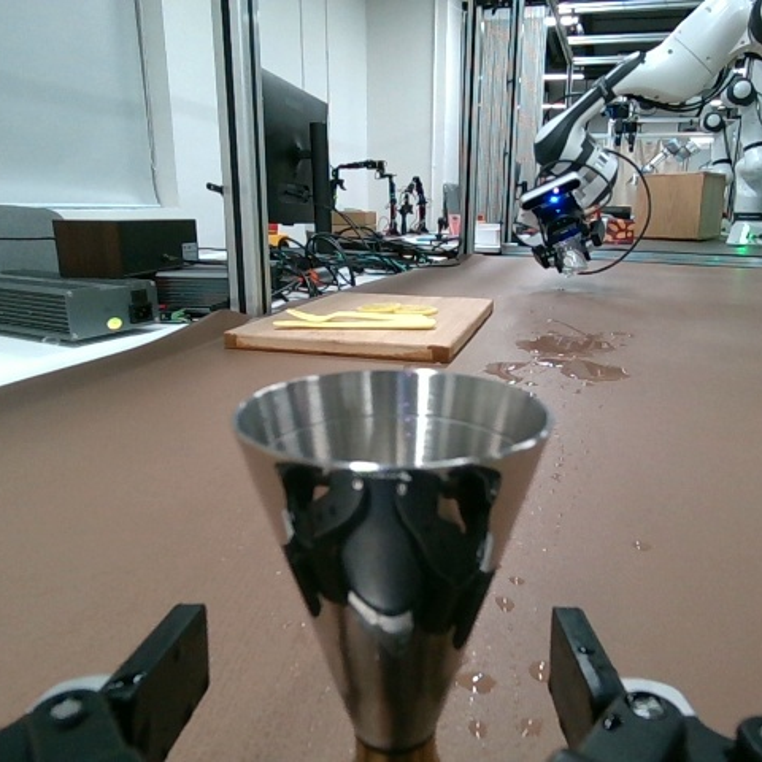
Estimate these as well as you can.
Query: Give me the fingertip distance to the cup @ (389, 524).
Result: 9.3 cm.
